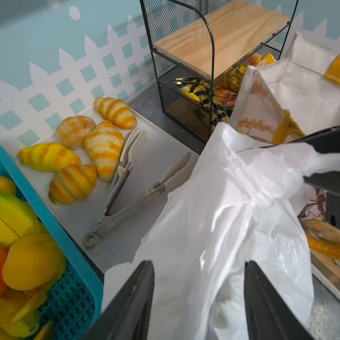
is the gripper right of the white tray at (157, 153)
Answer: yes
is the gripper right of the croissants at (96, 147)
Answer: yes
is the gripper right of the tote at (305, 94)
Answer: no
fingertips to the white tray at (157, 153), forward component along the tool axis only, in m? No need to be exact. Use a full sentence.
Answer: The forward distance from the fingertips along the tool axis to the white tray at (157, 153) is 0.34 meters.
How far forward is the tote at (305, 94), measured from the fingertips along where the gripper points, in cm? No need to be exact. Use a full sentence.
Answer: The tote at (305, 94) lies ahead of the gripper tips, along the gripper axis, by 27 centimeters.
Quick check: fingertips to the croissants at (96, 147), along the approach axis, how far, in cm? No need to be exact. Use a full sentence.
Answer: The fingertips would come level with the croissants at (96, 147) after a forward move of 31 centimeters.
